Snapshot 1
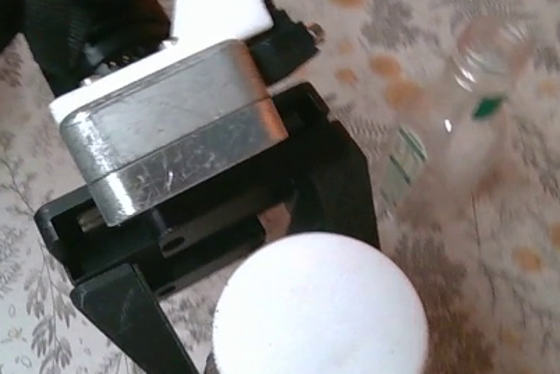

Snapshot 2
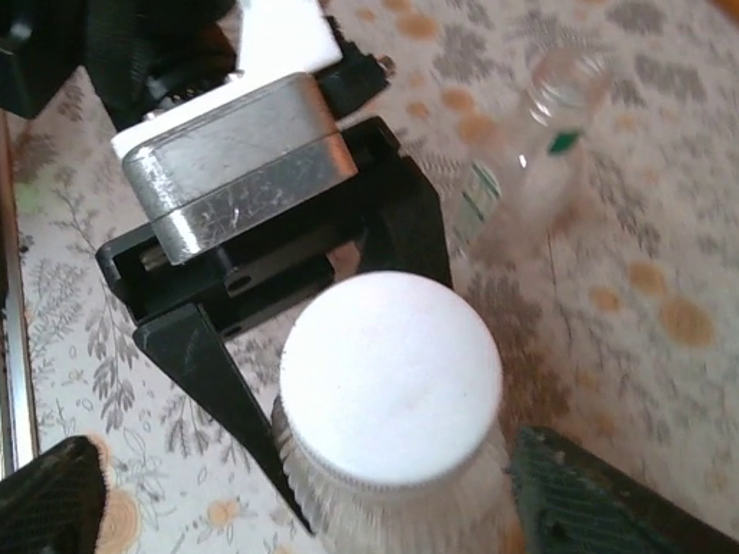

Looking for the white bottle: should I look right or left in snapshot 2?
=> right
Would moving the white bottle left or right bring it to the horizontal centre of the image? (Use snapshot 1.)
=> left
